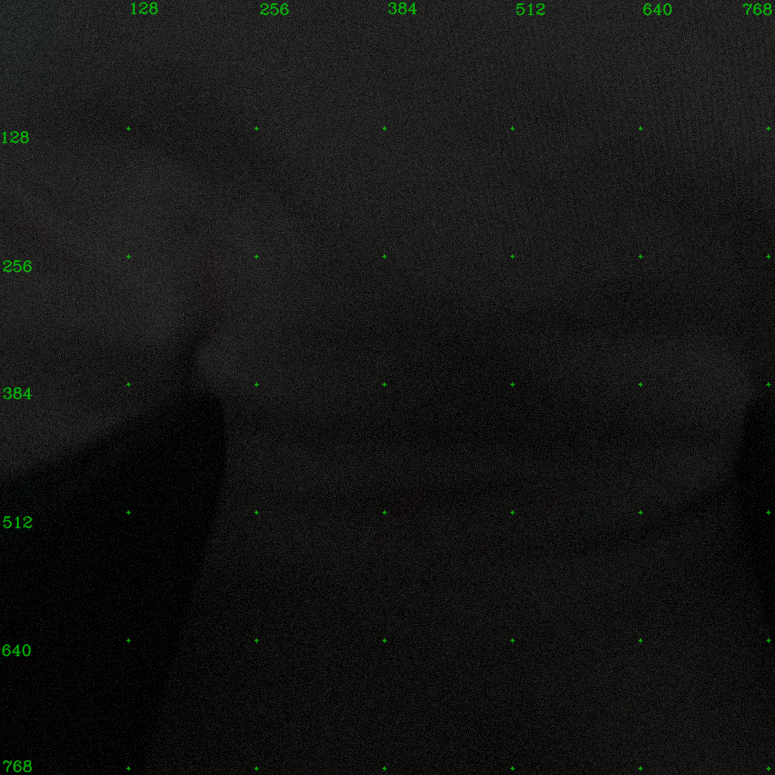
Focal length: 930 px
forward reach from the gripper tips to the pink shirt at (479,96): 28 mm
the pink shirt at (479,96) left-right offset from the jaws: 1 mm to the right
